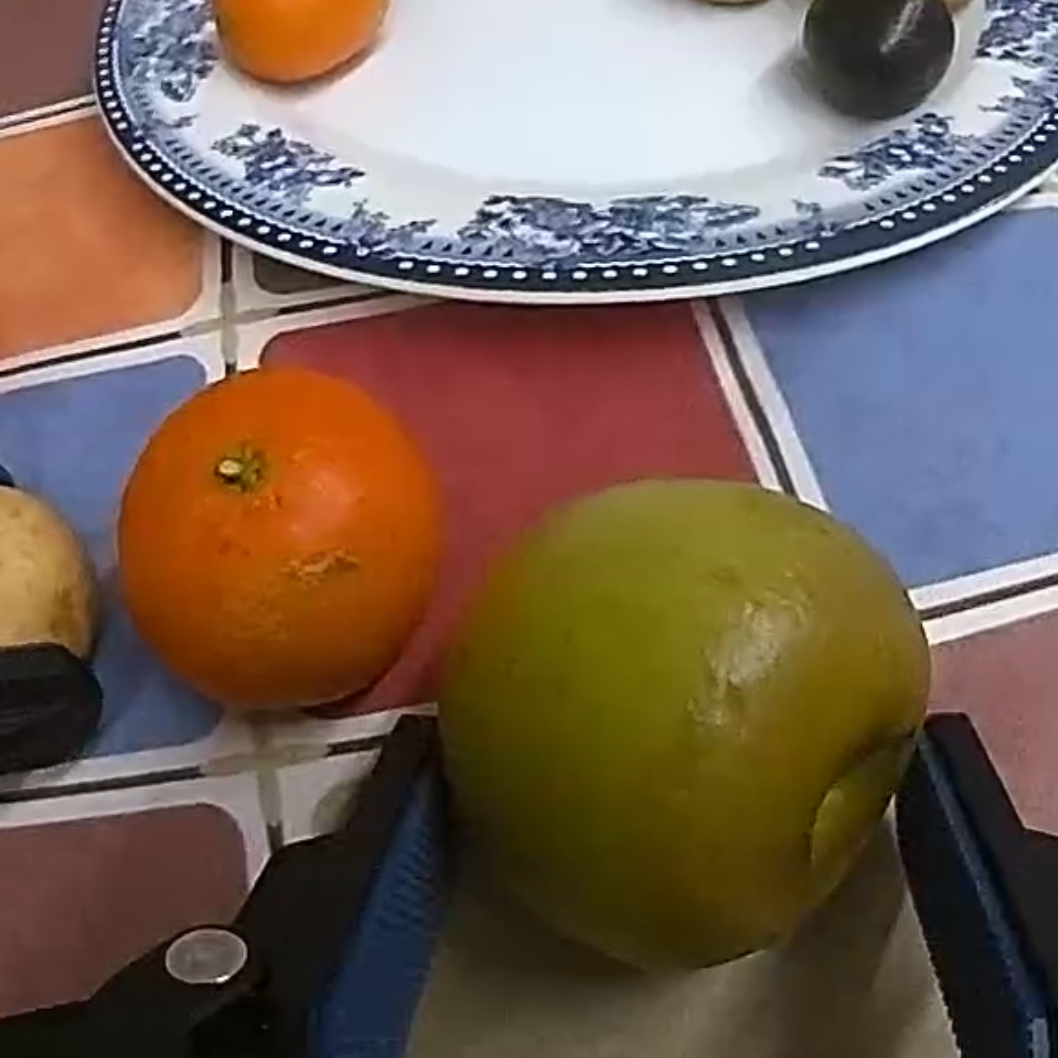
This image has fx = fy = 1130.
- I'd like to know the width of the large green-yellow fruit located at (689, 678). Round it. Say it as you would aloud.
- four centimetres
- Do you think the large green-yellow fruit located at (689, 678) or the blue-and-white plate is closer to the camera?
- the large green-yellow fruit
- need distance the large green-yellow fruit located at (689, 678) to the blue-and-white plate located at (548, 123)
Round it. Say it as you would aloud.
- thirteen centimetres
